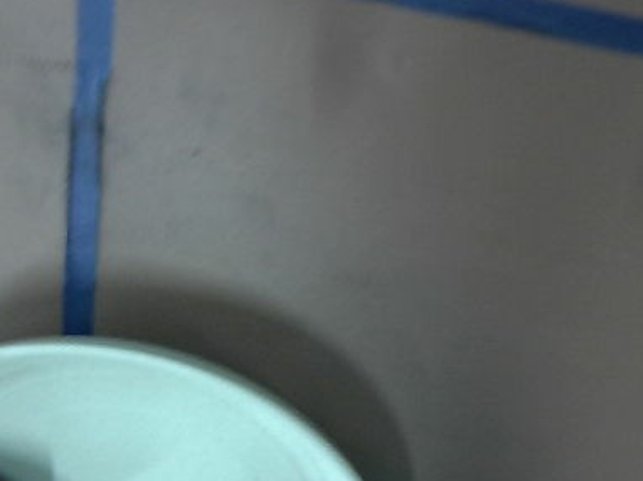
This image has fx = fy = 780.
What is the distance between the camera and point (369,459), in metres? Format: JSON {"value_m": 0.282}
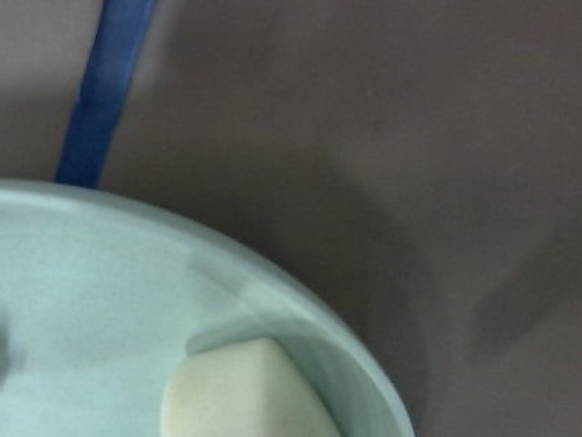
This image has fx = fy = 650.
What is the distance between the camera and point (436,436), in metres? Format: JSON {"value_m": 0.212}
